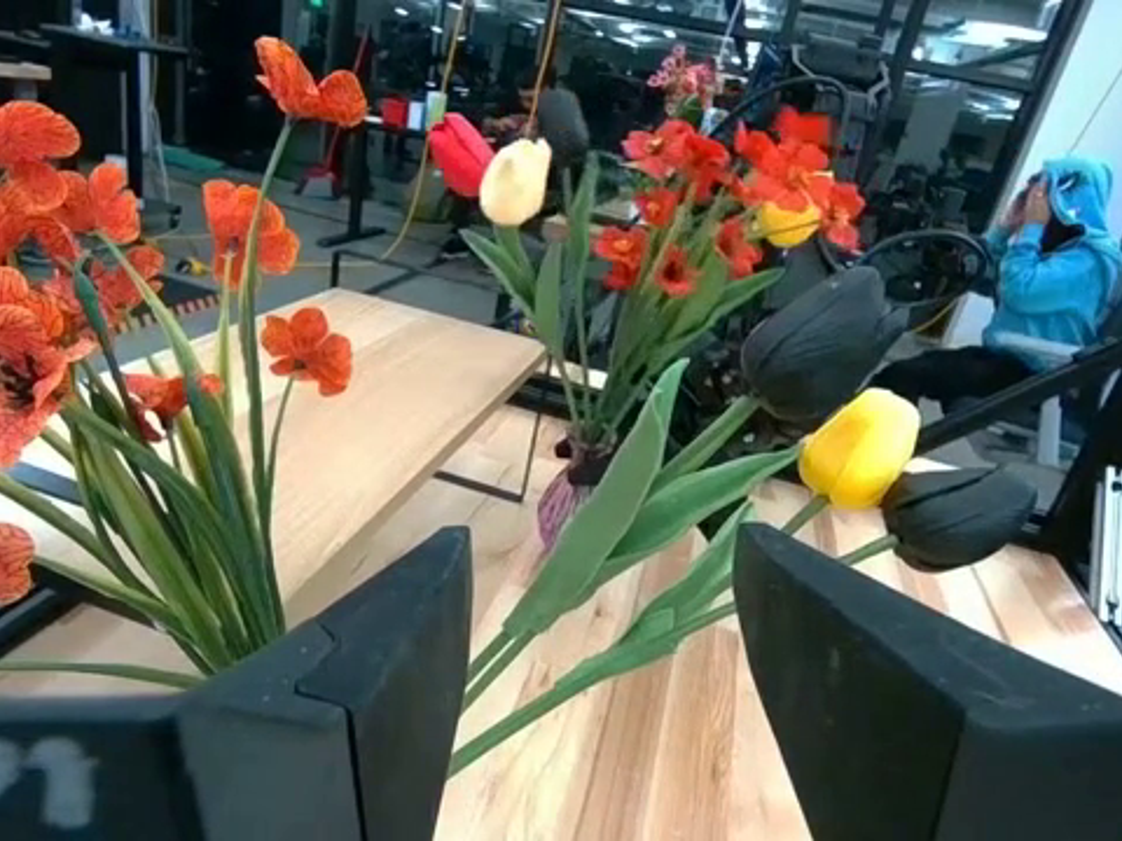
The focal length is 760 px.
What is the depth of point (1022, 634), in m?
0.64
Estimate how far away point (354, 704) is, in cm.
6.0
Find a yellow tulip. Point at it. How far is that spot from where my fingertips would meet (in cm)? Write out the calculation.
Where the fingertips would meet: at (612, 560), depth ≈ 11.0 cm
Yellow tulip: at (856, 452), depth ≈ 27.0 cm
Forward = object depth - fingertip depth = 27.0 - 11.0 = 16.0 cm
Right of the fingertips ≈ 10.2 cm
Down from the fingertips ≈ -1.0 cm
Straight-line distance = √(forward² + right² + down²) = √(16.0² + 10.2² + (-1.0)²) = 19.0 cm
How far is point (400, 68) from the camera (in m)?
4.67
